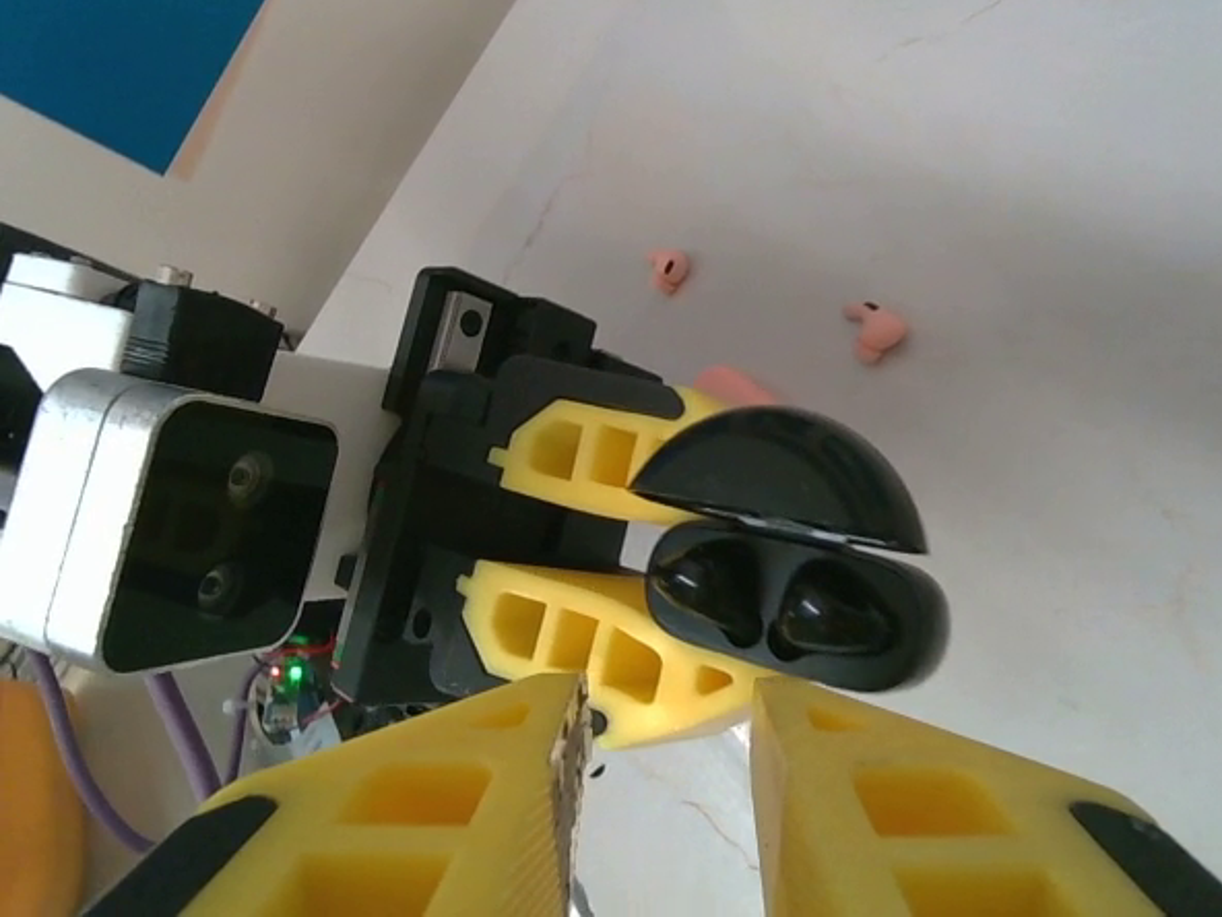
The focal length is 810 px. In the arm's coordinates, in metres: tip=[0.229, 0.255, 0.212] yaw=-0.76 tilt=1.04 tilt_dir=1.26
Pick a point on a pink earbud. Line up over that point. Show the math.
Pink earbud: pixel (882, 329)
Spot straight below the gripper: (1069, 758)
Gap right in the image ≈ -0.037 m
Gap up in the image ≈ 0.154 m
Image right, in the arm's axes = (cos(yaw), sin(yaw)) = (cos(-0.76), sin(-0.76)) = (0.725, -0.689)
Image up, in the arm's axes = (-sin(yaw), cos(yaw)) = (0.689, 0.725)
Move = gap right × image right + gap up × image up = -0.037 × (0.725, -0.689) + 0.154 × (0.689, 0.725) = (0.079, 0.137) m
Target = tip + move = (0.229, 0.255) + (0.079, 0.137) = (0.308, 0.392) m
Distance to move = √(0.079² + 0.137²) = 0.158 m
Already lined up (within 0.02 m)? 0.158 ≥ 0.02, so no
